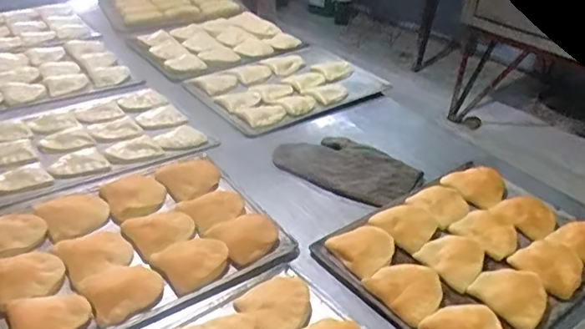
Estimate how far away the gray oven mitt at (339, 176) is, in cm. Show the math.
Edges: (280, 144), (411, 191)
Physical size: about 27.4 cm
Size in the image = sqrt((411 - 280)^2 + (191 - 144)^2) = 139 px
Focal length: about 540 px
Depth = focal length * physical size / size in the image = 540 * 27.4 / 139 = 106.4 cm
